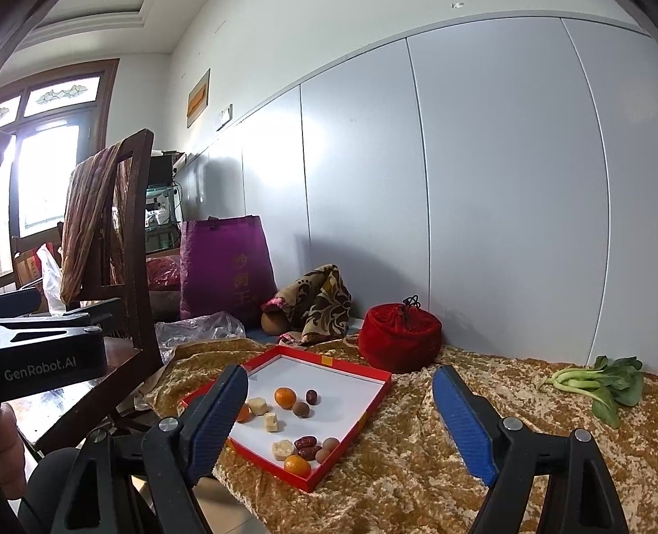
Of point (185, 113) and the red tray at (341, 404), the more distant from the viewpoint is point (185, 113).
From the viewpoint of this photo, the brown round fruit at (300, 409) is 36.9 cm away.
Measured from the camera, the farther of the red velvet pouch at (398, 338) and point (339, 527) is the red velvet pouch at (398, 338).
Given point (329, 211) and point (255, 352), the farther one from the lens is point (329, 211).
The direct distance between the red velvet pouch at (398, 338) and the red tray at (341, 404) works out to 16.2 cm.
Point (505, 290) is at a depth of 46.2 cm.
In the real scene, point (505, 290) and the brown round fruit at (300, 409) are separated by 43.4 cm, point to point.
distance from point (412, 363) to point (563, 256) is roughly 35.6 cm
